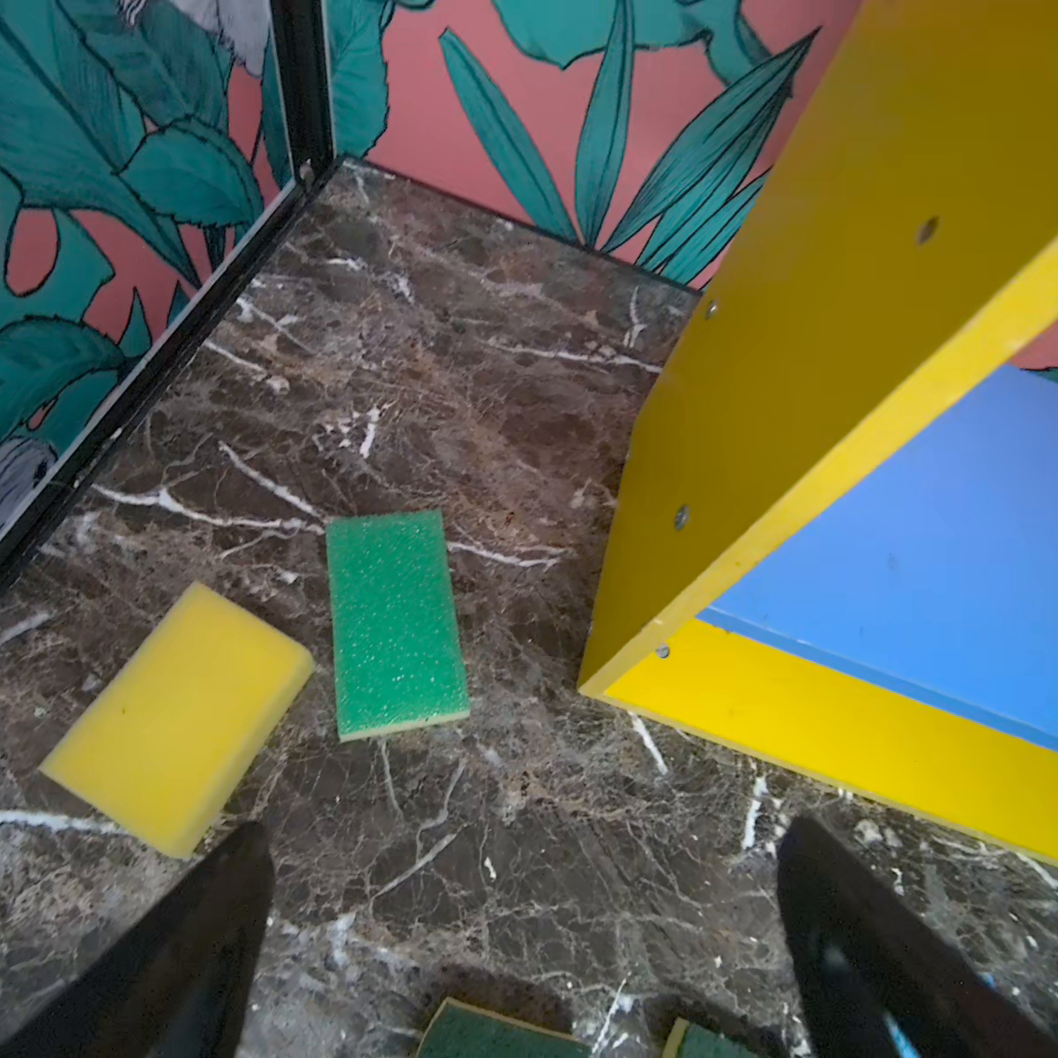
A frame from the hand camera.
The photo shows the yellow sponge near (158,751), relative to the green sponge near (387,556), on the left.
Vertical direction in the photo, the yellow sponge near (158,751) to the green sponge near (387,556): up.
